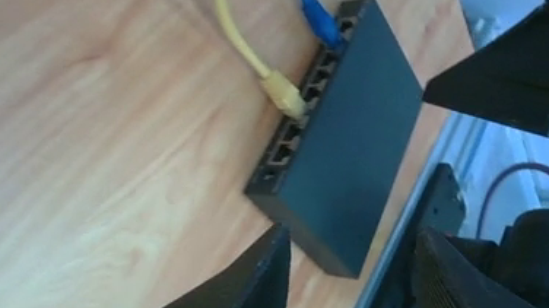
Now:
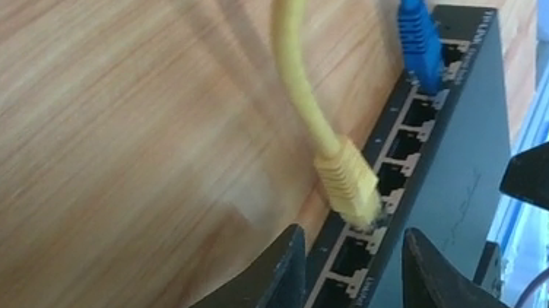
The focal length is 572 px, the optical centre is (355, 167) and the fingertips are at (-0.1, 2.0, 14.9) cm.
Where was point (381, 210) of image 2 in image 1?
[306, 108]
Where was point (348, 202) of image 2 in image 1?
[282, 101]
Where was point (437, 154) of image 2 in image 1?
[337, 77]
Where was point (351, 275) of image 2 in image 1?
[290, 139]
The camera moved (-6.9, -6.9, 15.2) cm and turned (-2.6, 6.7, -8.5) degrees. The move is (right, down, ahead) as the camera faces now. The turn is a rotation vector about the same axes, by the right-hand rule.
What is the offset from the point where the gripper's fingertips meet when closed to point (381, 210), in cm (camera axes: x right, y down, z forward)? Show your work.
Match in image 1: (306, 108)
Lens distortion: small
Without the rotation = (306, 108) rotated by (2.6, -6.7, 8.5) degrees = (249, 69)
Shift in y = 69 − 210 = -141 px
Pixels from centre = 69 − 167 = -98 px
Depth = (focal length × move down − pixels from centre × move ahead) / shift = (572 × (-6.9) − (-98) × 15.2) / (-141) = (-3946.8 − (-1489.6)) / (-141) = -2457.2 / (-141) = 17.4 cm
Right of the camera = (x − centre x) × depth / focal length = (381 − 355) × 17.4 / 572 = 0.8 cm
Down from the camera = (y − centre y) × depth / focal length = (210 − 167) × 17.4 / 572 = 1.3 cm
From the fingertips = (right, down, depth) − fingertips = (0.8, 1.3, 17.4) − (-0.1, 2.0, 14.9) = (0.9, -0.7, 2.5) cm
Between the fingers? no
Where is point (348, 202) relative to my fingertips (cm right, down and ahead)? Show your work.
Match in image 1: (282, 101)
Lens distortion: small
Without the rotation = (282, 101) rotated by (2.6, -6.7, 8.5) degrees = (225, 57)
Shift in y = 57 − 202 = -145 px
Pixels from centre = 57 − 167 = -110 px
Depth = (focal length × move down − pixels from centre × move ahead) / shift = (572 × (-6.9) − (-110) × 15.2) / (-145) = (-3946.8 − (-1672)) / (-145) = -2274.8 / (-145) = 15.7 cm
Right of the camera = (x − centre x) × depth / focal length = (348 − 355) × 15.7 / 572 = -0.2 cm
Down from the camera = (y − centre y) × depth / focal length = (202 − 167) × 15.7 / 572 = 1.0 cm
From the fingertips = (right, down, depth) − fingertips = (-0.2, 1.0, 15.7) − (-0.1, 2.0, 14.9) = (-0.1, -1.0, 0.8) cm
Between the fingers? maybe
